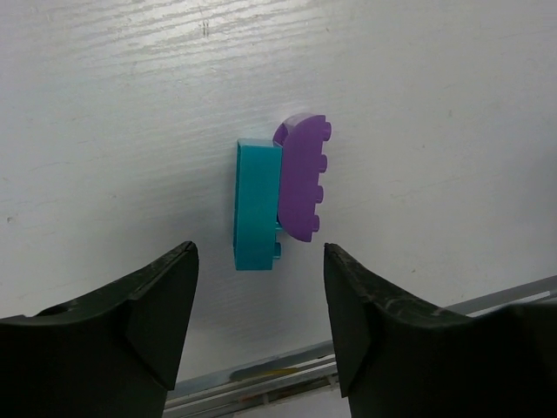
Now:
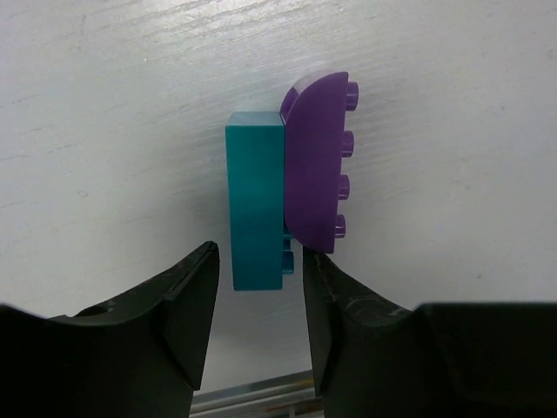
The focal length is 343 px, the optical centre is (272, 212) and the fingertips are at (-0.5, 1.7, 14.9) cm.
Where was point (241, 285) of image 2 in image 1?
[242, 266]
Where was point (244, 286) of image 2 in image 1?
[244, 266]
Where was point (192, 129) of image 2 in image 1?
[206, 149]
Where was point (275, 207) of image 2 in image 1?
[271, 207]
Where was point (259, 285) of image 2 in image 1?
[256, 266]
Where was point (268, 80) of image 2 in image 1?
[265, 117]
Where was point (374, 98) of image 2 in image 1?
[337, 134]
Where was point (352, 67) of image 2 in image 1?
[323, 112]
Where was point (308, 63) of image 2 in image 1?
[293, 107]
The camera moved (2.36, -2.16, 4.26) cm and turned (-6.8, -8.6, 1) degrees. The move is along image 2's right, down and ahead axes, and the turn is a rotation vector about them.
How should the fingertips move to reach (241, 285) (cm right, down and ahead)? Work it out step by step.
In image 1: (242, 266)
Lens distortion: small
With the camera's turn undone = (242, 266) rotated by (6.8, 8.6, -1) degrees = (294, 225)
Disparity in y = 225 − 285 = -60 px
Pixels from centre = 225 − 212 = 13 px
Depth = (focal length × move down − pixels from centre × move ahead) ÷ disparity = (343 × (-2.16) − 13 × 4.26) ÷ (-60) = (-740.88 − 55.38) ÷ (-60) = -796.26 ÷ (-60) = 13.3 cm
Right of the camera = (x − centre x) × depth ÷ focal length = (241 − 272) × 13.3 ÷ 343 = -1.2 cm
Down from the camera = (y − centre y) × depth ÷ focal length = (285 − 212) × 13.3 ÷ 343 = 2.8 cm
Offset = (right, down, depth) − fingertips = (-1.2, 2.8, 13.3) − (-0.5, 1.7, 14.9) = (-0.7, 1.1, -1.6) cm
Between the fingers? yes
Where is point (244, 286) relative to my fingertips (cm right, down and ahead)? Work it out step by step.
In image 1: (244, 266)
Lens distortion: small
With the camera's turn undone = (244, 266) rotated by (6.8, 8.6, -1) degrees = (296, 225)
Disparity in y = 225 − 286 = -61 px
Pixels from centre = 225 − 212 = 13 px
Depth = (focal length × move down − pixels from centre × move ahead) ÷ disparity = (343 × (-2.16) − 13 × 4.26) ÷ (-61) = (-740.88 − 55.38) ÷ (-61) = -796.26 ÷ (-61) = 13.1 cm
Right of the camera = (x − centre x) × depth ÷ focal length = (244 − 272) × 13.1 ÷ 343 = -1.1 cm
Down from the camera = (y − centre y) × depth ÷ focal length = (286 − 212) × 13.1 ÷ 343 = 2.8 cm
Offset = (right, down, depth) − fingertips = (-1.1, 2.8, 13.1) − (-0.5, 1.7, 14.9) = (-0.6, 1.1, -1.8) cm
Between the fingers? yes
